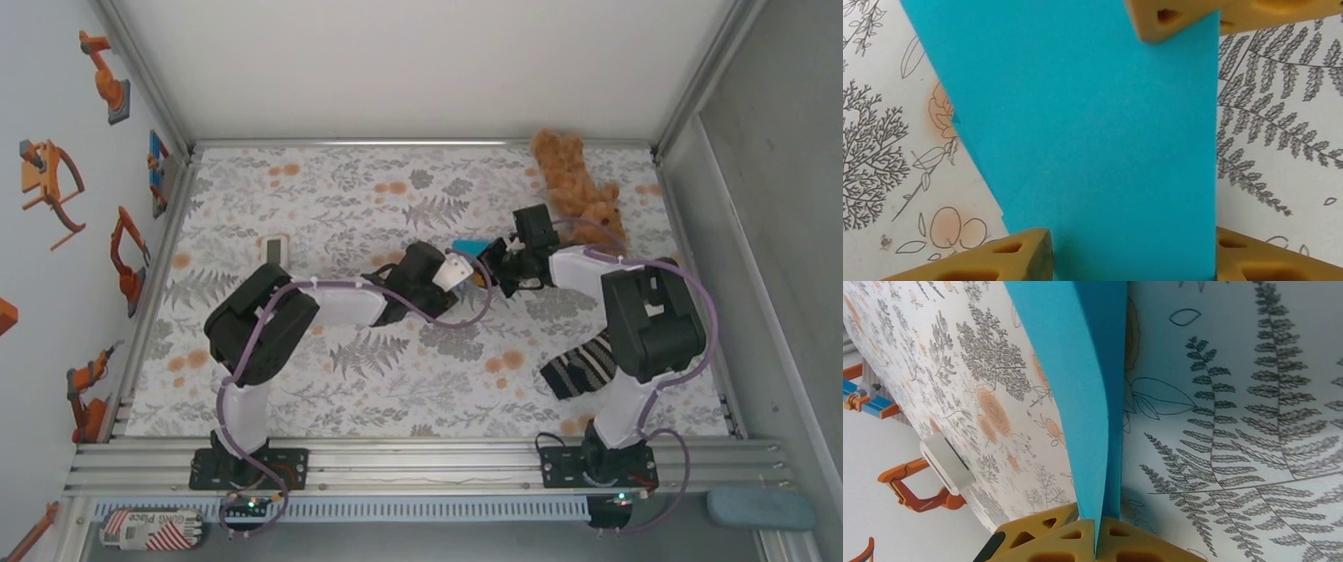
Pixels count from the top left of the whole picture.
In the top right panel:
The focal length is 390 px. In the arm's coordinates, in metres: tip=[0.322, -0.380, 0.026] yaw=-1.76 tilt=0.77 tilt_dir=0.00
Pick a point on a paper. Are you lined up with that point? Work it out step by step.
Paper: pixel (1086, 92)
Going straight down, the gripper lands at: (1119, 245)
Gap right in the image ≈ -0.006 m
Gap up in the image ≈ 0.036 m
Image right, in the arm's axes = (cos(yaw), sin(yaw)) = (cos(-1.76), sin(-1.76)) = (-0.188, -0.982)
Image up, in the arm's axes = (-sin(yaw), cos(yaw)) = (0.982, -0.188)
Move = gap right * image right + gap up * image up = -0.006 * (-0.188, -0.982) + 0.036 * (0.982, -0.188) = (0.036, -0.001) m
Goal = tip + move = (0.322, -0.380) + (0.036, -0.001) = (0.358, -0.381) m
Length of the move = sqrt(0.036^2 + (-0.001)^2) = 0.036 m
Lined up (within 0.02 m)? 0.036 >= 0.02, so no
